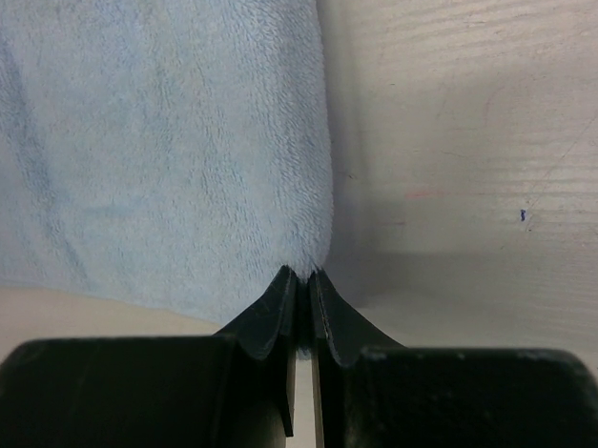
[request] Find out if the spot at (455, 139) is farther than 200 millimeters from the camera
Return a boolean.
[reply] false
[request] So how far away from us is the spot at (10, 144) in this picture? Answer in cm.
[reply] 20.7 centimeters
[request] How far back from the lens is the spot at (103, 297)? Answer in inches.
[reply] 9.0 inches
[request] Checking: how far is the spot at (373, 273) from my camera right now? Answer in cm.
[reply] 15.3 centimeters
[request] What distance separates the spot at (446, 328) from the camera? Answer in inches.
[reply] 5.8 inches
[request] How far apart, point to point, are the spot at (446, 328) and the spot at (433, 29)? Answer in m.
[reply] 0.109 meters
